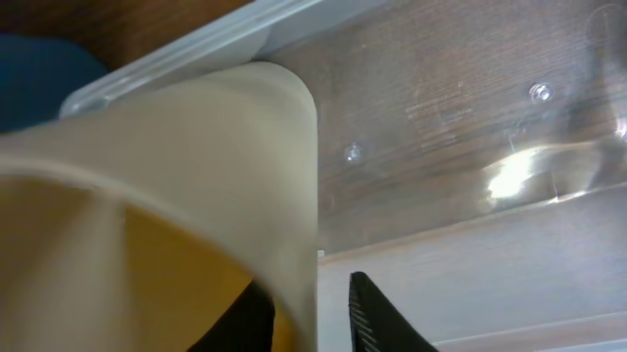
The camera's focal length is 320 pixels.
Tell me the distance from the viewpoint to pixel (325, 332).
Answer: The z-distance from the camera to pixel (325, 332) is 29.4 centimeters.
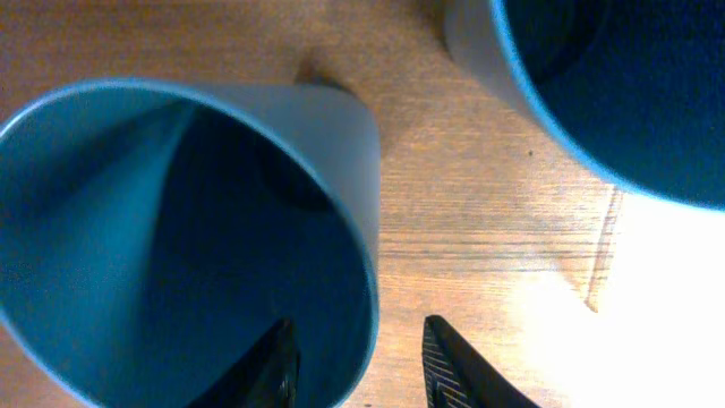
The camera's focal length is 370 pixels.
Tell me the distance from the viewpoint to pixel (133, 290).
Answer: The z-distance from the camera to pixel (133, 290) is 11.9 centimeters.
